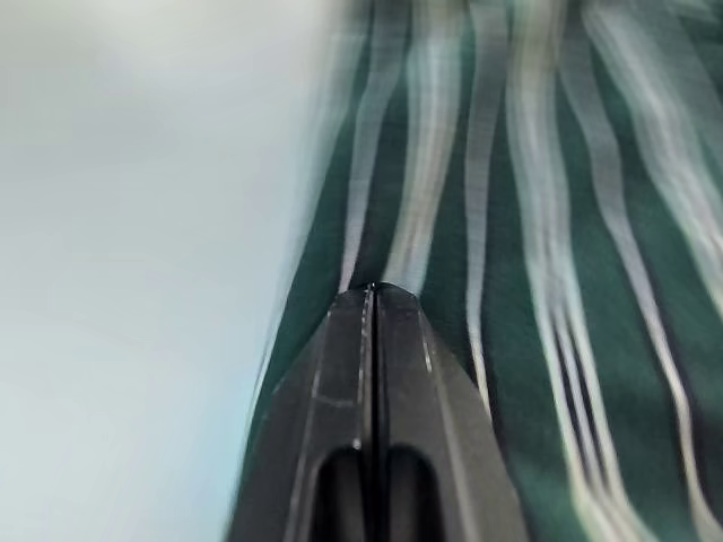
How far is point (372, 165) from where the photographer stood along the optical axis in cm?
10.5

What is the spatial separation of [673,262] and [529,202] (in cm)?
4.1

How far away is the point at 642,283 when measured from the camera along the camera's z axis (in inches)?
3.63

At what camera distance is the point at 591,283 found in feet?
0.30

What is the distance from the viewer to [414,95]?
0.11 meters

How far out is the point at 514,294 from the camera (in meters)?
0.09

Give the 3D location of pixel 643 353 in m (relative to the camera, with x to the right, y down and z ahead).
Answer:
(0.068, 0.016, 0.084)

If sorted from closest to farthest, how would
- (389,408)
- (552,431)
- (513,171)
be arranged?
(389,408)
(552,431)
(513,171)

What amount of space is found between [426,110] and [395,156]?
0.068 ft

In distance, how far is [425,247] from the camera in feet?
0.32

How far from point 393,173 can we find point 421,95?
3.2cm

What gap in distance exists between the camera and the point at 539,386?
0.08 meters

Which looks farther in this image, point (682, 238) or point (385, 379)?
point (682, 238)

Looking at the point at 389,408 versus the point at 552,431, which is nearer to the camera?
the point at 389,408

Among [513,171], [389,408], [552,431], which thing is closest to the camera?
[389,408]

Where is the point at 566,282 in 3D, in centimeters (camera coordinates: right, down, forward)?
(5.5, -0.1, 9.4)

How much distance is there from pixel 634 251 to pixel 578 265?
16mm

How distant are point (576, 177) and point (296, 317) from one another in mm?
95

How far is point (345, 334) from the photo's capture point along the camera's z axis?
0.227 feet

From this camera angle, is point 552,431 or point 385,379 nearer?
point 385,379

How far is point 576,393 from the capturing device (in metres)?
0.08

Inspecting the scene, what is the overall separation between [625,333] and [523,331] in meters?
0.03

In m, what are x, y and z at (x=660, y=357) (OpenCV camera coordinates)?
(0.072, 0.017, 0.084)
